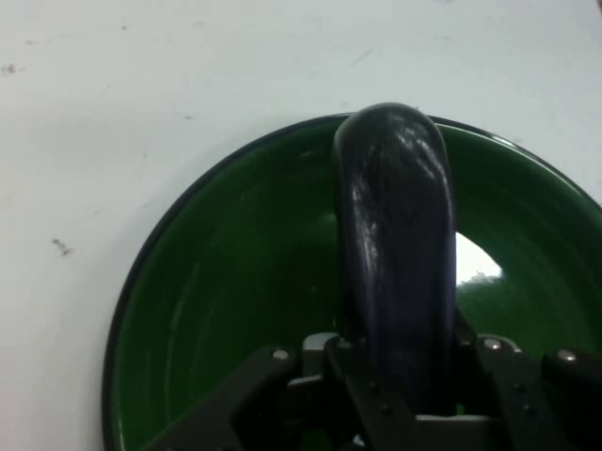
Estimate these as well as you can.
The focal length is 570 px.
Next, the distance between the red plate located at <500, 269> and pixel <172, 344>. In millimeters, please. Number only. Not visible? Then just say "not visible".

not visible

what is the distance from camera to pixel <163, 252> minus the distance to the eggplant located at <400, 243>
In millimeters, please. Number only. Not visible? Then just say "not visible".

72

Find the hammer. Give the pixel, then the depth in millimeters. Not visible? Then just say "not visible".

not visible

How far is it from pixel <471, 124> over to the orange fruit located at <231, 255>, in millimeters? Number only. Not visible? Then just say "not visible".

not visible

